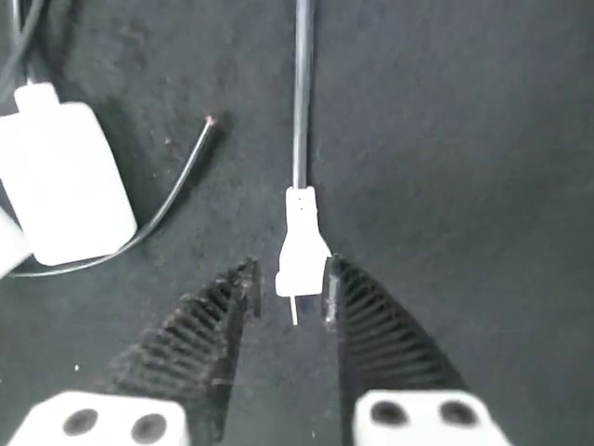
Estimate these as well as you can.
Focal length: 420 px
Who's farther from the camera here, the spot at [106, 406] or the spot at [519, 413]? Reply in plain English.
The farther one is the spot at [519, 413].
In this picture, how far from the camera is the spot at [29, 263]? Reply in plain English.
16.0 centimetres, roughly.
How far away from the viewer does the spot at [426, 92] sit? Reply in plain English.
That's 14.4 centimetres.
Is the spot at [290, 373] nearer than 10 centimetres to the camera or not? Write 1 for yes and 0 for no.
0
